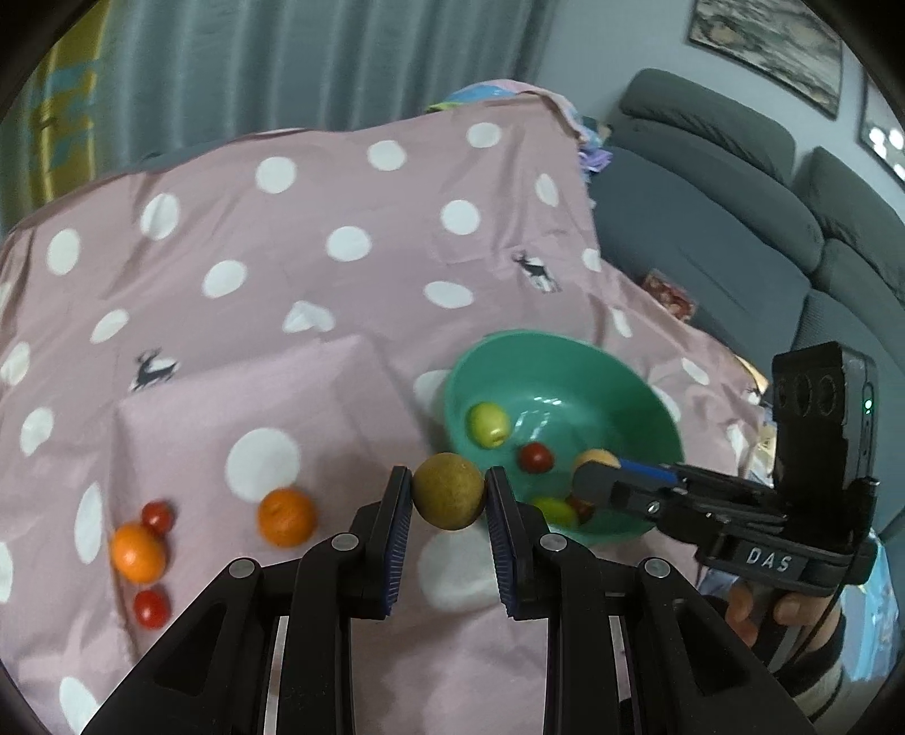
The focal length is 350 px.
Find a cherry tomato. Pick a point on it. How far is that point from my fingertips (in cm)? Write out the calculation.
Where the fingertips would meet: at (448, 476), depth ~ 13.1 cm
Cherry tomato: at (535, 458), depth ~ 28.7 cm
Ahead = object depth - fingertip depth = 28.7 - 13.1 = 15.6 cm
Right of the fingertips ~ 7.4 cm
Down from the fingertips ~ 2.7 cm
Distance = sqrt(ahead**2 + right**2 + down**2) = sqrt(15.6**2 + 7.4**2 + 2.7**2) = 17.5 cm
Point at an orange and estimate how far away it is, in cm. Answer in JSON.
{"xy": [287, 514], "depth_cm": 20.4}
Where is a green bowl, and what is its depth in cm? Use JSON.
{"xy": [567, 396], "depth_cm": 34.9}
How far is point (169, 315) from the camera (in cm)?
35.4
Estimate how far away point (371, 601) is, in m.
0.065
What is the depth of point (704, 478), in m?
0.150
